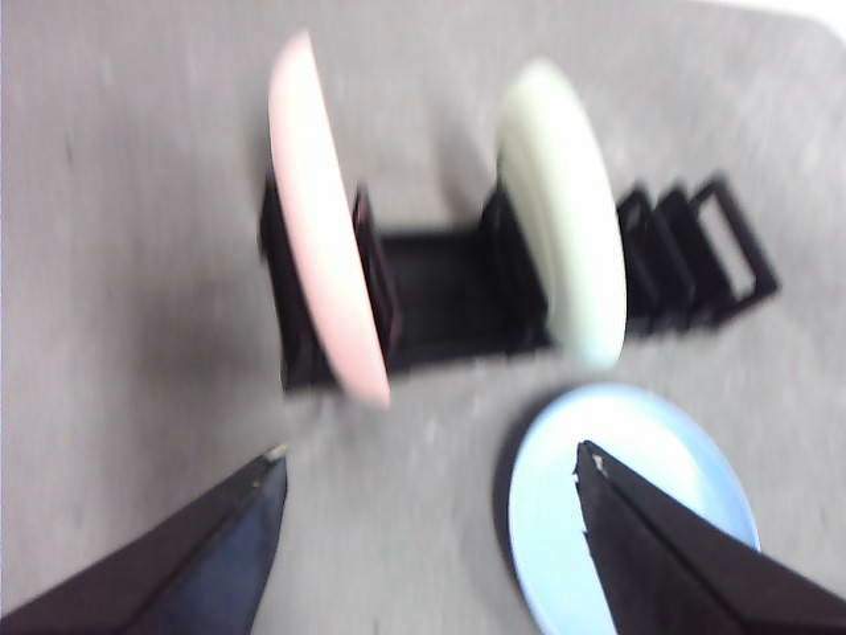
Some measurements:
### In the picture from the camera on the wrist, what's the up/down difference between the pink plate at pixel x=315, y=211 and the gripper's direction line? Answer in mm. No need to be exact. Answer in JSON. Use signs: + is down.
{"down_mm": -23}

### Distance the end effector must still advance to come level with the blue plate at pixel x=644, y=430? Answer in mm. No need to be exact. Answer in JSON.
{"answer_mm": 317}

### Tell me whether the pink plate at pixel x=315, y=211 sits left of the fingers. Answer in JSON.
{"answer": true}

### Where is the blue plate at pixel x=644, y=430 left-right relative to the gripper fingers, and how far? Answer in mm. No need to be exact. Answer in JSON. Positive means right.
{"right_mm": 169}

